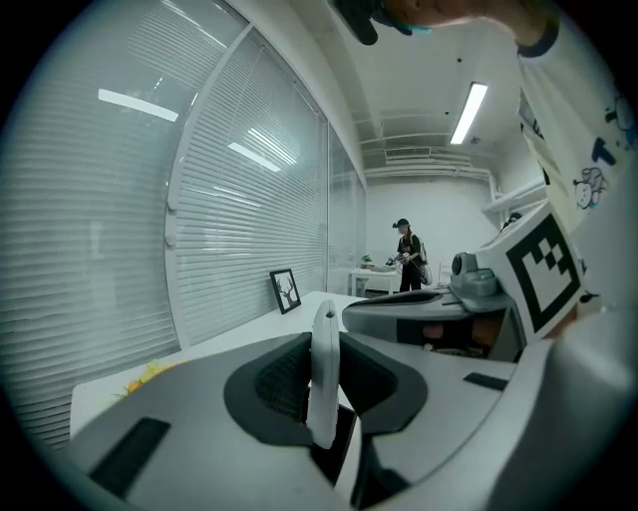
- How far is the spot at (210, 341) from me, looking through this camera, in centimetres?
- about 38.4 centimetres
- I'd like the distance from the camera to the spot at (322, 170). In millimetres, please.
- about 1159 millimetres
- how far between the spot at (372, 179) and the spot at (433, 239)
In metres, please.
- about 1.833 metres
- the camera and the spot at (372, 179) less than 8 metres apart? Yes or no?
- yes
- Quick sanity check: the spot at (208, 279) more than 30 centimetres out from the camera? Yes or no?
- yes
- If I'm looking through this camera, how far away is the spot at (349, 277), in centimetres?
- about 195.4 centimetres
